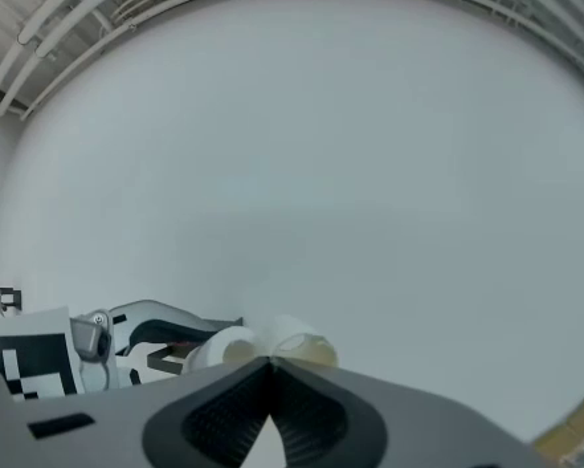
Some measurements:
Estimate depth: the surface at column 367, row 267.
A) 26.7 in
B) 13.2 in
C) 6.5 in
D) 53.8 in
B) 13.2 in
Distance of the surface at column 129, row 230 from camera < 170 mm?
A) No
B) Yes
A) No
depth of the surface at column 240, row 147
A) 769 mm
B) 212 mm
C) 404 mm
C) 404 mm
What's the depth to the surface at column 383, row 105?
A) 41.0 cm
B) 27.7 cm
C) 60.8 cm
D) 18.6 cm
A) 41.0 cm
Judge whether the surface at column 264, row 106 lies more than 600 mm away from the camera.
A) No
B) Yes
A) No
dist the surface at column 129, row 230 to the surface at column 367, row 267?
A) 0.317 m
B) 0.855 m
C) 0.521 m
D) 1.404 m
C) 0.521 m
